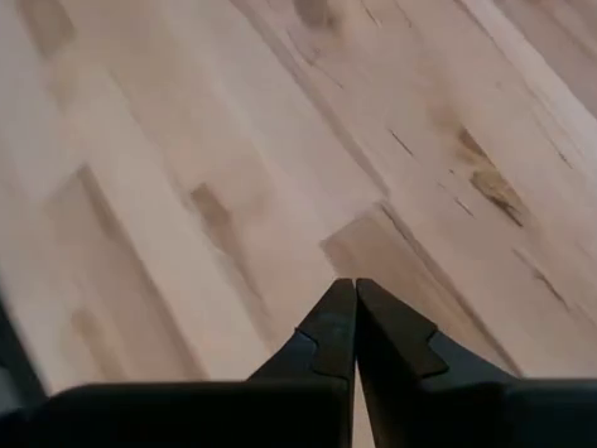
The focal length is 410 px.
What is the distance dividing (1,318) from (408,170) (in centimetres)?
25.2

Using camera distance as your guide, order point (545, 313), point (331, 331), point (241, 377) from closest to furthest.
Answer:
point (331, 331) → point (545, 313) → point (241, 377)

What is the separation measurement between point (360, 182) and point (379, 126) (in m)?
0.028

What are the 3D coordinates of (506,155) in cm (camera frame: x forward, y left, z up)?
(17.9, -9.4, 3.1)

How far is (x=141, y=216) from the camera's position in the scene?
231 millimetres

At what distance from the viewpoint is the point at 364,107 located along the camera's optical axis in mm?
199

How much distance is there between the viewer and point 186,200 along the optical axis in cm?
22.4

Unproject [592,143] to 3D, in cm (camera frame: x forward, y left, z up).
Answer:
(16.9, -12.7, 3.5)

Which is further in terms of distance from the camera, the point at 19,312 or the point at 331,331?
the point at 19,312

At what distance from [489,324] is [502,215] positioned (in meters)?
0.049

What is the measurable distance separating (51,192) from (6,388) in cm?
11.9

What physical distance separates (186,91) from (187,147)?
31mm

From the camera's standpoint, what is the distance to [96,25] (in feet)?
0.814

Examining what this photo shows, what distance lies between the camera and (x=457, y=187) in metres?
0.184

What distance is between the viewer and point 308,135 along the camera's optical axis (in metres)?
0.206

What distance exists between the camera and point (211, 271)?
0.217 m

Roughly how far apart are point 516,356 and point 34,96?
0.996ft

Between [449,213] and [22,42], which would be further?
[22,42]

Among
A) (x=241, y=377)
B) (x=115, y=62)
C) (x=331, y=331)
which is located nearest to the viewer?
(x=331, y=331)

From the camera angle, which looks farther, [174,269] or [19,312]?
[19,312]

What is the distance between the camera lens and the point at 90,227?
0.790 feet

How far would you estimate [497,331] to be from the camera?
0.176 metres

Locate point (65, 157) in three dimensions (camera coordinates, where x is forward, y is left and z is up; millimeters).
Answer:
(249, 138, 40)
